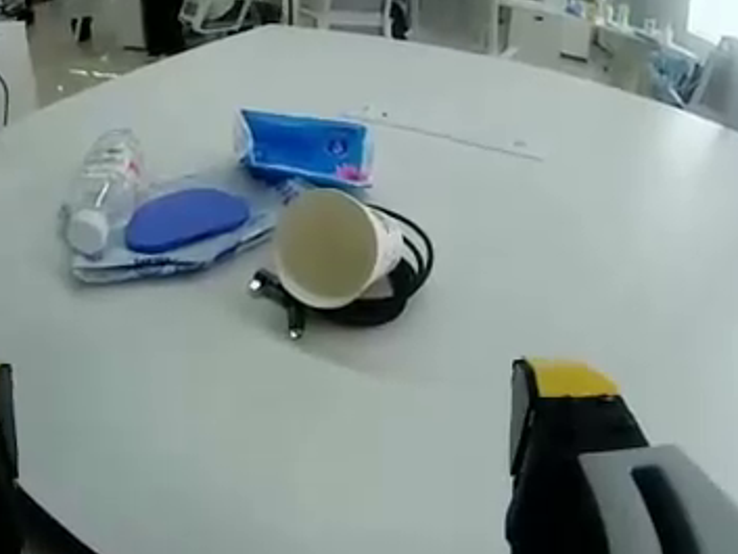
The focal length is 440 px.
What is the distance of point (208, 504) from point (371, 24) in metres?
2.634

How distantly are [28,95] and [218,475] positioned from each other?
86.33 inches

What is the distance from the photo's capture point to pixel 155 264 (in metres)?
0.305

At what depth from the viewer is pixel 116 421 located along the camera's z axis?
21.5cm

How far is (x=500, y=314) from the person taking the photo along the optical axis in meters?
0.328

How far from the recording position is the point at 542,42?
262.2 cm

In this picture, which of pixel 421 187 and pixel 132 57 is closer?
pixel 421 187

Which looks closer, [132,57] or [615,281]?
[615,281]

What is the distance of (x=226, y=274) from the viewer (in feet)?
1.065

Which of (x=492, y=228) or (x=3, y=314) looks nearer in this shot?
(x=3, y=314)

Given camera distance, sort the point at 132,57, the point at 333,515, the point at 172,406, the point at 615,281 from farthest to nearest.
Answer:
1. the point at 132,57
2. the point at 615,281
3. the point at 172,406
4. the point at 333,515

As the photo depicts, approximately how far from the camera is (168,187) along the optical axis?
404 mm

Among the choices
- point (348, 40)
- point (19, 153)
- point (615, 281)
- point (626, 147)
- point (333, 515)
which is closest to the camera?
point (333, 515)

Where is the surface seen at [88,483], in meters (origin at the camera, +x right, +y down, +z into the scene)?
(-0.134, 0.120, 0.181)

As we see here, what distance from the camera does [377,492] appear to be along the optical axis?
21.5cm

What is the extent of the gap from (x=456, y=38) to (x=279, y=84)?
1.568m

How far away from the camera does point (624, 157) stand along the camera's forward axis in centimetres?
59.7

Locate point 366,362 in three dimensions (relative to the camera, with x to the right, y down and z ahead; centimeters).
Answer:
(0.0, 5.5, 28.3)

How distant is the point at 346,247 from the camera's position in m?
0.262

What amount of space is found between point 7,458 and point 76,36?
5517 mm

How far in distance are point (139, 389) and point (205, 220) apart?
0.552 feet

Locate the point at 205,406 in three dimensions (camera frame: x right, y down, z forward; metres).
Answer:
(-0.089, 0.079, 0.238)

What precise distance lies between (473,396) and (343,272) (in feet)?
0.378
